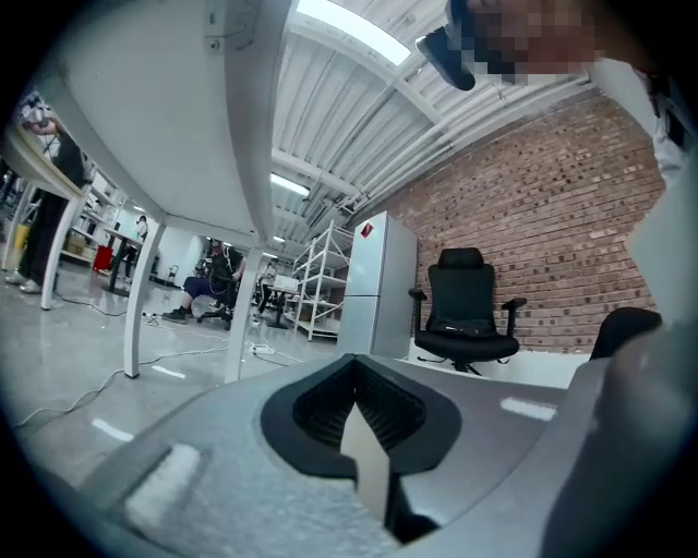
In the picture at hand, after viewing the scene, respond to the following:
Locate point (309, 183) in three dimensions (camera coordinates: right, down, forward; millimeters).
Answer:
(-872, -1844, 3060)

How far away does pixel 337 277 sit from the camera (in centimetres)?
352.3

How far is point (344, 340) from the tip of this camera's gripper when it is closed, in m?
1.530

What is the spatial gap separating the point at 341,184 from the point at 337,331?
2646 millimetres

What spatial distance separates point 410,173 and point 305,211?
2.946m

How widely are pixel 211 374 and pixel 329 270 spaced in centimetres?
306.0

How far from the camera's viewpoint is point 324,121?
1799 mm

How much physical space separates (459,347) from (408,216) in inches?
73.86

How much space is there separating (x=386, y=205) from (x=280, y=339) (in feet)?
8.562

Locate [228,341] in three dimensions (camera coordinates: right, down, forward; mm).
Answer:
(-1177, 647, 1293)

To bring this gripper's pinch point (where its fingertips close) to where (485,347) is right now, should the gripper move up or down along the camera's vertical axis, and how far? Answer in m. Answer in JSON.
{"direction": "down", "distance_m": 0.260}

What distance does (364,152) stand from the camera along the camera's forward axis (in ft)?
7.369

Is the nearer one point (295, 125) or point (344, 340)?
point (344, 340)

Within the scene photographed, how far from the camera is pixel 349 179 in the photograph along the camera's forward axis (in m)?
2.881

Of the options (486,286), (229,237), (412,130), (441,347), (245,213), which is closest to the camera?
(245,213)

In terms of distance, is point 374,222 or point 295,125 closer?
point 374,222

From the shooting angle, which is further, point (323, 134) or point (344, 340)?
point (323, 134)

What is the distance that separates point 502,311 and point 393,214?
6.397ft

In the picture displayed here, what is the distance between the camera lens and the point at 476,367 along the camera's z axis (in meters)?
0.968

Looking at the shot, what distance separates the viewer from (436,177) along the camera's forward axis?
1799 millimetres

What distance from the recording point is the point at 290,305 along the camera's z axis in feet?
14.652

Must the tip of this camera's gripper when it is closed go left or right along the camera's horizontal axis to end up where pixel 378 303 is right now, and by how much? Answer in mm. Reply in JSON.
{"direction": "right", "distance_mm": 214}

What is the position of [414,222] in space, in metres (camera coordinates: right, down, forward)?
(0.796, -0.649, 1.966)

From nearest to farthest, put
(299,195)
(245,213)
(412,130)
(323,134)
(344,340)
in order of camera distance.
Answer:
1. (245,213)
2. (344,340)
3. (412,130)
4. (323,134)
5. (299,195)

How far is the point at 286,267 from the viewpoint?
480.2 cm

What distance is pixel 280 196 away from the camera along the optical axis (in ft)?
11.781

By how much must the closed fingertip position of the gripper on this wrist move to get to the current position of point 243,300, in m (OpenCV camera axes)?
(-0.413, 0.045, 0.439)
